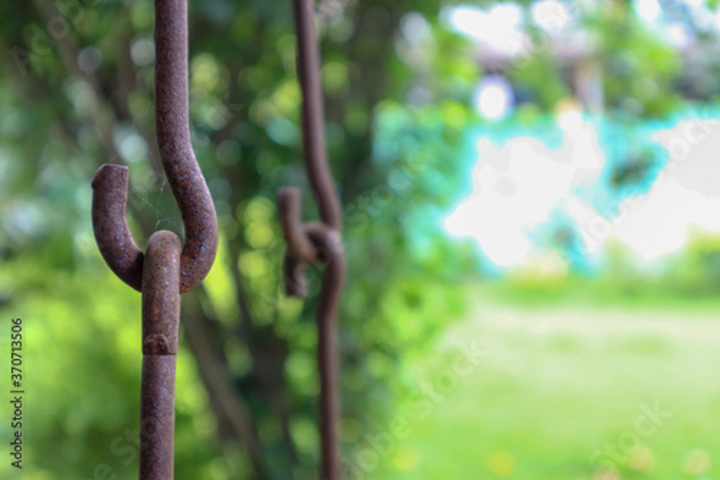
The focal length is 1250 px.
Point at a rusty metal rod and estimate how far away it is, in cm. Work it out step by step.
Position in the image: (157, 355)
Endpoints: (154, 479), (163, 231)
Size in the image = √((163 − 154)² + (479 − 231)²) = 248 px
Actual size ≈ 9.0 cm
Depth = focal length × actual size ÷ size in the image = 1250 × 9.0 ÷ 248 = 45.4 cm
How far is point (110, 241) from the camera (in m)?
0.457
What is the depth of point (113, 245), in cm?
45.7
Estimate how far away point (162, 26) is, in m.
0.463
